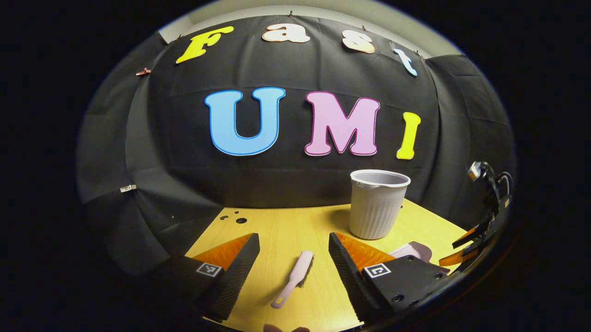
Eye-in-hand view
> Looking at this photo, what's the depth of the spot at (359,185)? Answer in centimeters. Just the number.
41.4
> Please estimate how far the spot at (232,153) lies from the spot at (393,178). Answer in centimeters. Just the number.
64.5
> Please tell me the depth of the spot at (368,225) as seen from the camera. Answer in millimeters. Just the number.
428
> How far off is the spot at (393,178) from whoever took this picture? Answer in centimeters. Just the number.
48.0
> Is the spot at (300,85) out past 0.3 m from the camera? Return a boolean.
True
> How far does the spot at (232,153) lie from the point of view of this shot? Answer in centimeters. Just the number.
55.5
